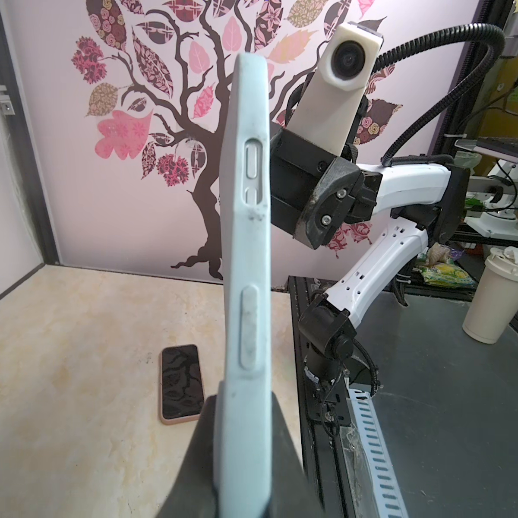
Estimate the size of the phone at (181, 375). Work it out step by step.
True span: about 14.0 cm
Edge pixels: (181, 345), (181, 422)
Span in pixels = 422 - 345 = 77 px
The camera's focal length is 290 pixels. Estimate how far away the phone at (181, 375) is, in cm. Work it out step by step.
Depth = focal length * true span / span in pixels = 290 * 14.0 / 77 = 52.7 cm
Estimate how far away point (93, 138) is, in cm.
74.3
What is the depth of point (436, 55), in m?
0.59
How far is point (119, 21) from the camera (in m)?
0.63
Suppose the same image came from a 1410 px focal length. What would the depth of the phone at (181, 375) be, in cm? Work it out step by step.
Depth = focal length * true span / span in pixels = 1410 * 14.0 / 77 = 256.4 cm
